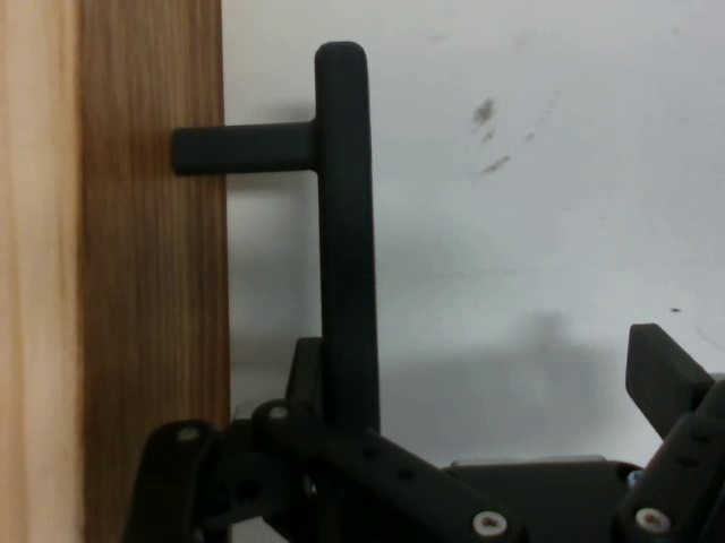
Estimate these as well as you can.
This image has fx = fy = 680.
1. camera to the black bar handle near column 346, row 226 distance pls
roughly 0.185 m
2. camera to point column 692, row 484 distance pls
roughly 0.102 m
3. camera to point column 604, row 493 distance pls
roughly 0.110 m
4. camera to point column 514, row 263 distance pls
roughly 0.243 m
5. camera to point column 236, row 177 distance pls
roughly 0.259 m
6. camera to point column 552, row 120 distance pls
roughly 0.246 m
